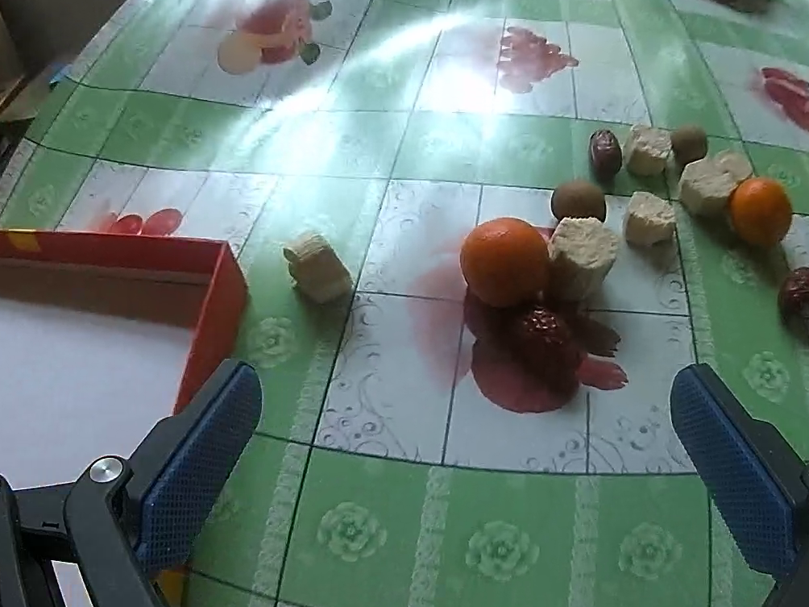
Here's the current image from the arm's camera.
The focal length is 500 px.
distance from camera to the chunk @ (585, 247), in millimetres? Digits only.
186
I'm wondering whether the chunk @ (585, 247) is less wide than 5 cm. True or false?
True.
